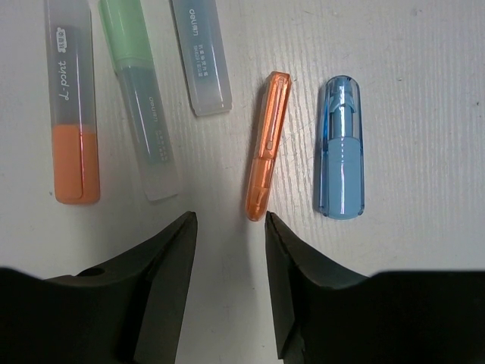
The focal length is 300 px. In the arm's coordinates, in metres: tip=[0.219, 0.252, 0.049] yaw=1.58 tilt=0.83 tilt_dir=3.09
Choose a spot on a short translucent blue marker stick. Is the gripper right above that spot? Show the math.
Short translucent blue marker stick: at (341, 201)
Spot straight below the gripper: (228, 209)
Offset right in the picture ≈ 0.066 m
Offset up in the picture ≈ 0.006 m
Picture right, in the arm's axes = (cos(yaw), sin(yaw)) = (cos(1.58), sin(1.58)) = (-0.009, 1.000)
Picture up, in the arm's axes = (-sin(yaw), cos(yaw)) = (-1.000, -0.009)
Move = offset right × picture right + offset up × picture up = 0.066 × (-0.009, 1.000) + 0.006 × (-1.000, -0.009) = (-0.007, 0.066) m
Target = tip + move = (0.219, 0.252) + (-0.007, 0.066) = (0.212, 0.318) m
Distance to move = √((-0.007)² + 0.066²) = 0.066 m
Lined up (within 0.02 m)? 0.066 ≥ 0.02, so no
